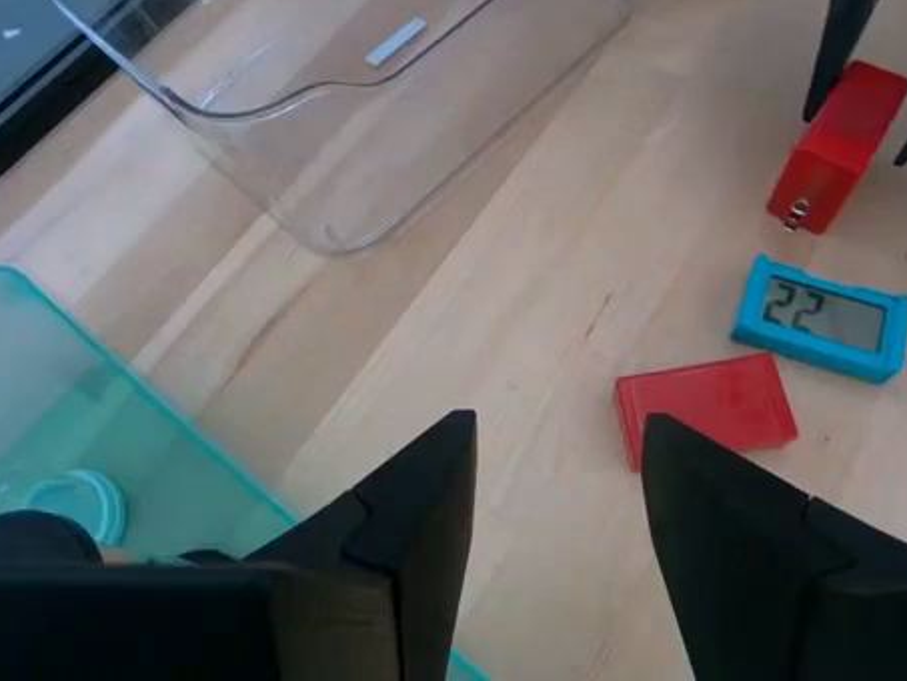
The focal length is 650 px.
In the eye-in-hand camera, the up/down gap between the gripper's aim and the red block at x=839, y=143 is 1.4 in up.
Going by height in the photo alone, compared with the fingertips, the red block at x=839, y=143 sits higher.
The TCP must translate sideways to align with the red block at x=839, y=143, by 5.0 in to the right.
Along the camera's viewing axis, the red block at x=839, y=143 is 10.1 in out.
